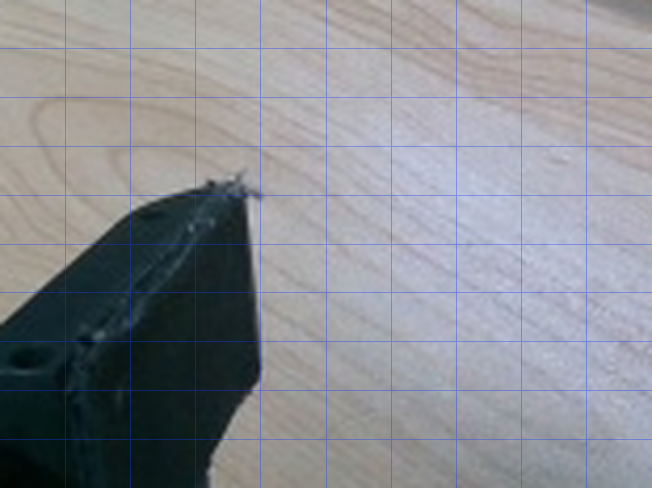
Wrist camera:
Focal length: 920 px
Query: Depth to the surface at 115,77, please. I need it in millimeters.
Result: The depth is 191mm.
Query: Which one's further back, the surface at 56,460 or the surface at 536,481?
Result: That would be the surface at 536,481.
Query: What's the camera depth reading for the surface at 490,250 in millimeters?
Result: Estimated at 152mm.
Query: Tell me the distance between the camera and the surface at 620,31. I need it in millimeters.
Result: I'd estimate 173mm.
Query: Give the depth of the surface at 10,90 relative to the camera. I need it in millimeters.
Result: 194mm from the camera.
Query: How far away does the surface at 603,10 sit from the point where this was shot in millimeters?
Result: That's 177mm.
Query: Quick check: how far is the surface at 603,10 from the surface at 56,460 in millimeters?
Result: Close to 144mm.
